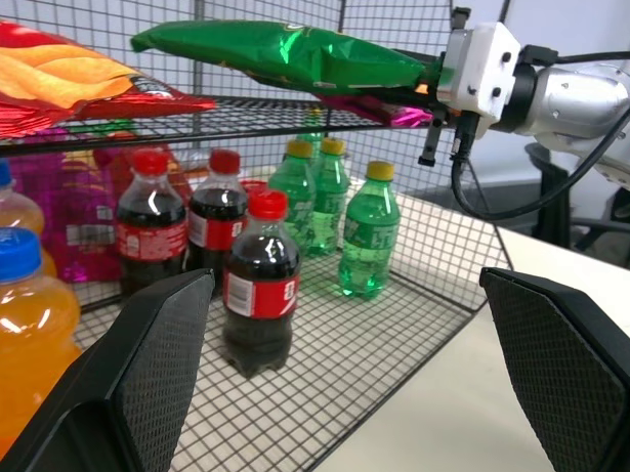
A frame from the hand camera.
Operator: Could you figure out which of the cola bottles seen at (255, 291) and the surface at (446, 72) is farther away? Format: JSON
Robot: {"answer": "cola bottles seen at (255, 291)"}
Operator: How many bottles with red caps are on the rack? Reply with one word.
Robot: Three
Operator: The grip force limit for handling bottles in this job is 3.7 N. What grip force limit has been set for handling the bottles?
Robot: 3.7 N
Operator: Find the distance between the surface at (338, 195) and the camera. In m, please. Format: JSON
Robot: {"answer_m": 0.494}
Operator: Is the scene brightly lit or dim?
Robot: Brightly lit
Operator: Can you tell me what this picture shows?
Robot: A wire rack holds bottles of dark, green and orange drinks, with shiny snack bags on the shelf above, while a robot arm holds a green bag at the right and dark gripper fingers show in the foreground.
